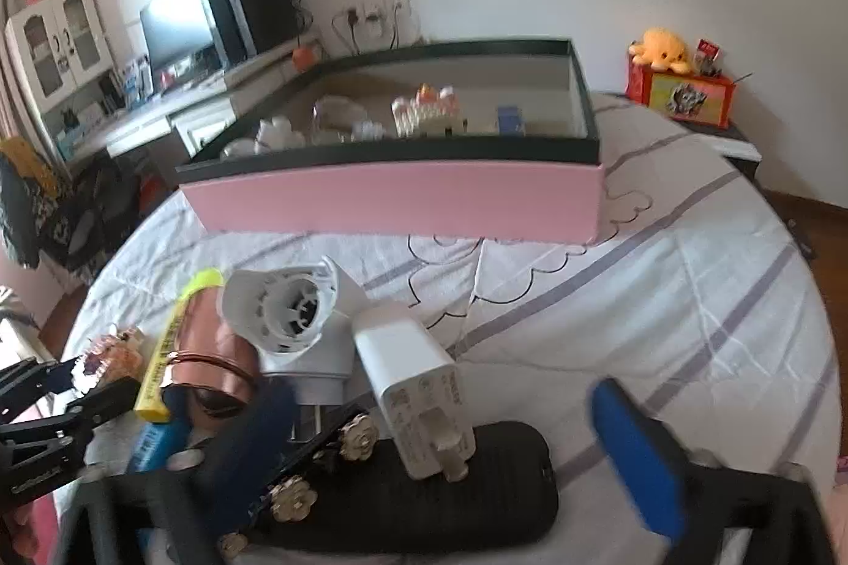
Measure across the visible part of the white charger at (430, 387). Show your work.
Real span ≈ 2.2 cm
Opposite edges: (379, 407), (458, 377)
Span in pixels = √((458 - 379)² + (407 - 377)²) = 85 px
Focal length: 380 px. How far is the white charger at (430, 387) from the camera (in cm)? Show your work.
Depth = focal length × real span / span in pixels = 380 × 2.2 / 85 = 9.8 cm
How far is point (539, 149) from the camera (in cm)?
15.7
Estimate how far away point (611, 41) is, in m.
0.973
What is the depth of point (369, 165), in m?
0.185
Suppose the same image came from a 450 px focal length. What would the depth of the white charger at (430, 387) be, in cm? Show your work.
Depth = focal length × real span / span in pixels = 450 × 2.2 / 85 = 11.6 cm
